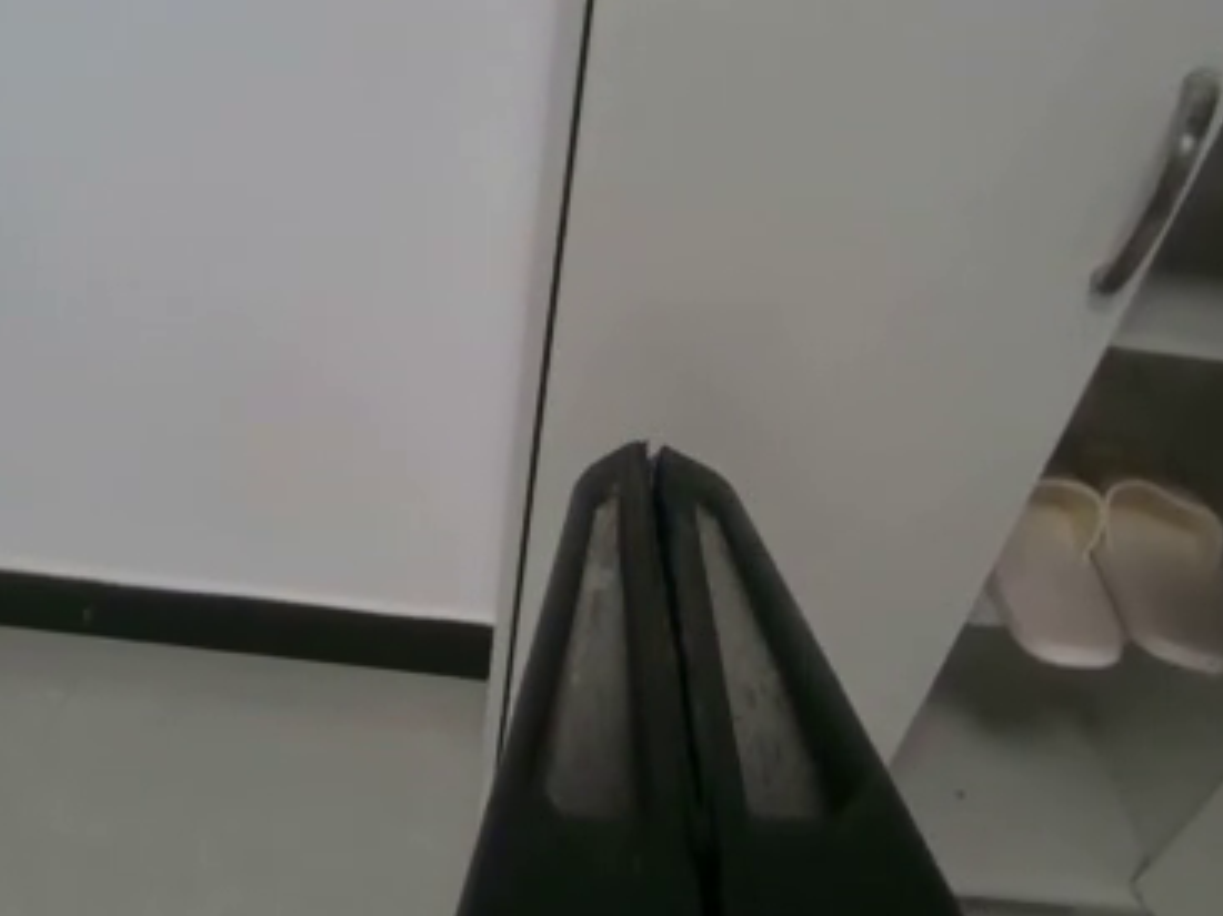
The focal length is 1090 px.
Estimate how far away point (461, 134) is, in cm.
68.9
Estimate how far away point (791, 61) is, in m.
0.381
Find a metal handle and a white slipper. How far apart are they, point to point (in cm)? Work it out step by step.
Metal handle: at (1191, 121), depth ≈ 39.1 cm
White slipper: at (1161, 534), depth ≈ 72.1 cm
Difference in the image plane ≈ 22.8 cm
Depth difference = 72.1 − 39.1 = 33.0 cm
Distance = √(difference in the image plane² + depth difference²) = √(22.8² + 33.0²) = 40.1 cm
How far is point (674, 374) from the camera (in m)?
0.467
